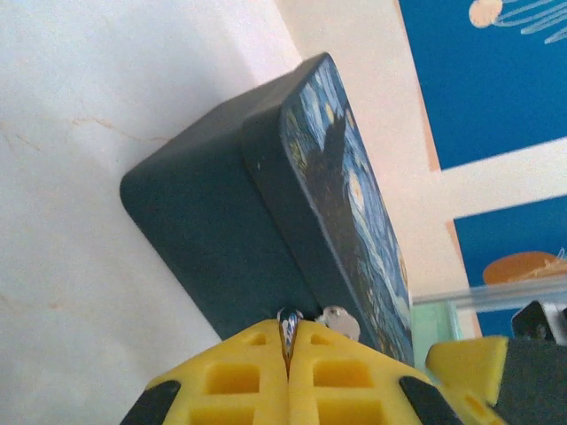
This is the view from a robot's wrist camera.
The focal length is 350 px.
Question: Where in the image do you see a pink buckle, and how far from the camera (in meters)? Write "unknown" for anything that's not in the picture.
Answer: unknown

